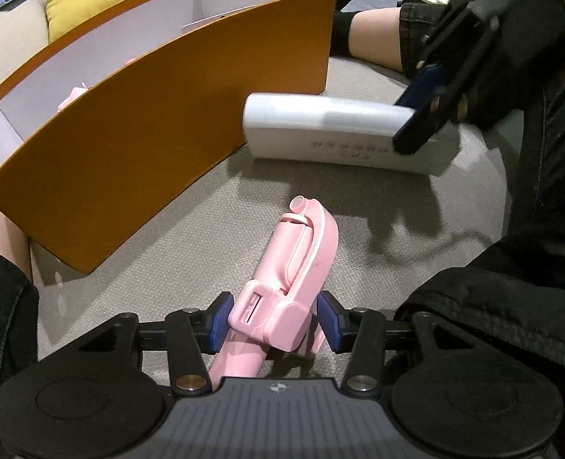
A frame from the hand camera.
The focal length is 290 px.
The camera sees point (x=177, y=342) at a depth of 8 cm.
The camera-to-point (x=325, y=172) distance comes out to 24 cm.
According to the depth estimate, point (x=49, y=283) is 20 cm from the camera.
